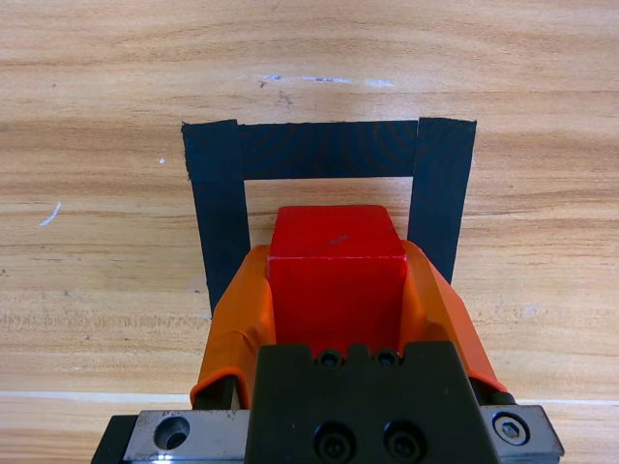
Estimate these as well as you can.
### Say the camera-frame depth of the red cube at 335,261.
10.8 centimetres

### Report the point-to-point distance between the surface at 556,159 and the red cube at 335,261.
9.1 centimetres

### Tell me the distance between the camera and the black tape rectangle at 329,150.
13.6 centimetres

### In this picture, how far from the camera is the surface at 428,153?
13.5 centimetres

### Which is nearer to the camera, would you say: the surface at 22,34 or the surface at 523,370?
The surface at 22,34

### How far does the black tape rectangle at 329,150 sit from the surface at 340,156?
0.5 centimetres

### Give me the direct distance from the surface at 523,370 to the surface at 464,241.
7.6 centimetres

